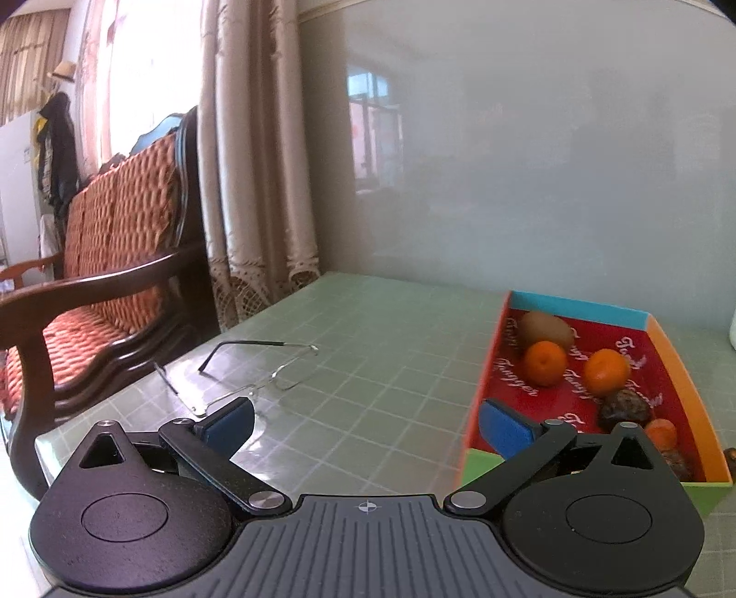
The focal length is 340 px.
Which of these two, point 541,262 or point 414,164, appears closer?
point 541,262

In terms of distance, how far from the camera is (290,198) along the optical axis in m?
0.569

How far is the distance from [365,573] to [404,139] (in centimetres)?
56.8

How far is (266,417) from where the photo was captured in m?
0.263

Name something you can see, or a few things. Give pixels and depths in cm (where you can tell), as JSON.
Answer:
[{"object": "shallow cardboard box", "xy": [664, 363]}, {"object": "dark wrinkled fruit", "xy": [626, 407], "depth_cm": 19.9}, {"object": "green gridded tabletop", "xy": [382, 363], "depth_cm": 33.2}, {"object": "brown kiwi", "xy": [547, 328], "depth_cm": 29.2}]

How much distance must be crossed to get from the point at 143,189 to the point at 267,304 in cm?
48.8

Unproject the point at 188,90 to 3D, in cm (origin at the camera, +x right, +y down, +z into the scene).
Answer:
(-56.7, -72.3, 80.5)

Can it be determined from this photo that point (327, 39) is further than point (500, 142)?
Yes

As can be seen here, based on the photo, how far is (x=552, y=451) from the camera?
0.077 meters

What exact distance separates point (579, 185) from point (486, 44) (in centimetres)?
25.4

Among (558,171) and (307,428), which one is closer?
(307,428)

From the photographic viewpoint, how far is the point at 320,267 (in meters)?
0.682

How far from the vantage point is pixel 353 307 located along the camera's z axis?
46.7 centimetres

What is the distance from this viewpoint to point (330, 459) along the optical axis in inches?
8.75

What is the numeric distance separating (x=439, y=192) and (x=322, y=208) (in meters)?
0.234

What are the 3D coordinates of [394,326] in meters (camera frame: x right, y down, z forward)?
(0.032, 0.009, 0.403)

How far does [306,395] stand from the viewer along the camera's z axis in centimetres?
29.0

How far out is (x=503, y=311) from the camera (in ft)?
0.952
